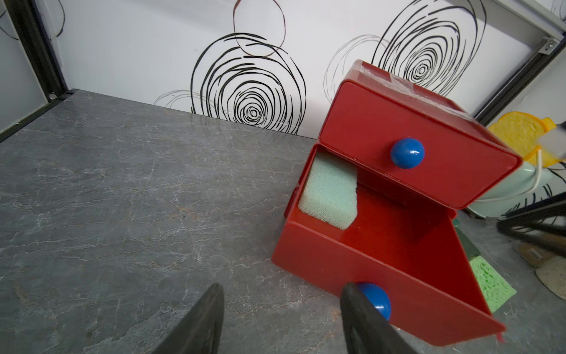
Compared with the jaws, the light green sponge @ (329, 198) is off to the right.
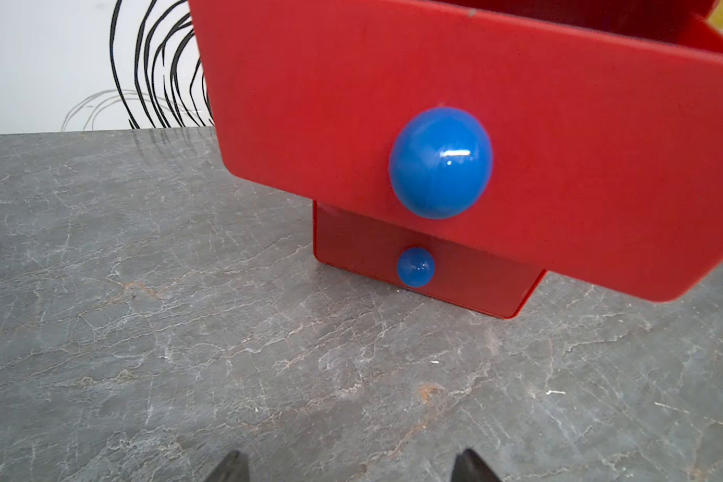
Compared with the jaws, the round blue knob @ (440, 155) is off to the right.
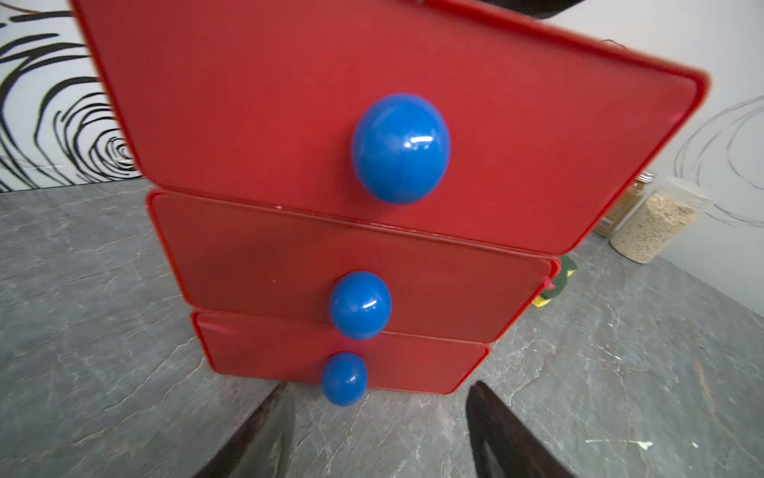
Compared with the jaws, the red plastic drawer @ (264, 347) is off to the left.
